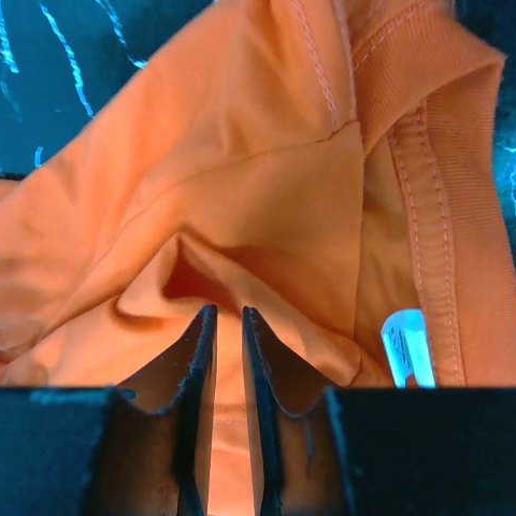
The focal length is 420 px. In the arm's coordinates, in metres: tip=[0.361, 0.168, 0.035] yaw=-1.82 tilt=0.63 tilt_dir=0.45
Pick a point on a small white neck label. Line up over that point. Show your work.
Small white neck label: at (404, 332)
Where the gripper would land: (233, 311)
Gap right in the image ≈ 0.057 m
Gap up in the image ≈ -0.003 m
Image right, in the arm's axes = (cos(yaw), sin(yaw)) = (cos(-1.82), sin(-1.82)) = (-0.247, -0.969)
Image up, in the arm's axes = (-sin(yaw), cos(yaw)) = (0.969, -0.247)
Move = gap right * image right + gap up * image up = 0.057 * (-0.247, -0.969) + (-0.003) * (0.969, -0.247) = (-0.017, -0.054) m
New position = tip + move = (0.361, 0.168) + (-0.017, -0.054) = (0.344, 0.114) m
Distance to move = sqrt((-0.017)^2 + (-0.054)^2) = 0.057 m
Already lined up (within 0.02 m)? 0.057 >= 0.02, so no
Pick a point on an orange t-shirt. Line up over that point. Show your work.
Orange t-shirt: at (289, 167)
Where the gripper would land: (233, 311)
Gap right in the image ≈ 0.017 m
Gap up in the image ≈ 0.053 m
Image right, in the arm's axes = (cos(yaw), sin(yaw)) = (cos(-1.82), sin(-1.82)) = (-0.247, -0.969)
Image up, in the arm's axes = (-sin(yaw), cos(yaw)) = (0.969, -0.247)
Move = gap right * image right + gap up * image up = 0.017 * (-0.247, -0.969) + 0.053 * (0.969, -0.247) = (0.047, -0.030) m
New position = tip + move = (0.361, 0.168) + (0.047, -0.030) = (0.408, 0.138) m
Distance to move = sqrt(0.047^2 + (-0.030)^2) = 0.056 m
Already lined up (within 0.02 m)? 0.056 >= 0.02, so no
